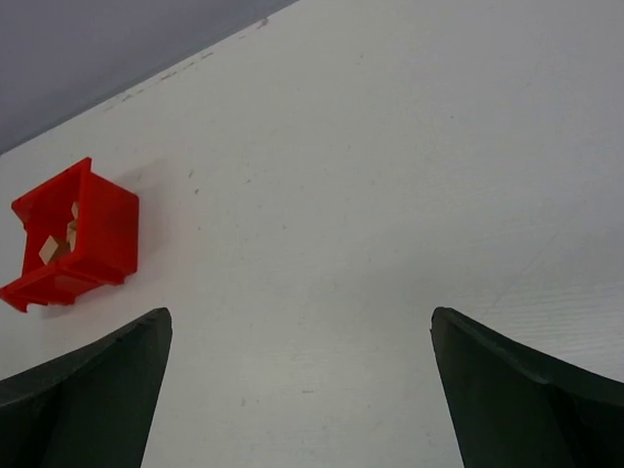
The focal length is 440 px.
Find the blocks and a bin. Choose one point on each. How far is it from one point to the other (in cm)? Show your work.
Blocks: pixel (55, 245), depth ≈ 53.0 cm
Bin: pixel (111, 221), depth ≈ 47.2 cm
Offset across the image ≈ 9.8 cm
Depth offset = 53.0 - 47.2 = 5.8 cm
Total distance = √(offset across the image² + depth offset²) = √(9.8² + 5.8²) = 11.4 cm
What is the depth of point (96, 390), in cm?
9.6
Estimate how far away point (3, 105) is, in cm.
68.6
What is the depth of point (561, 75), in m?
0.32
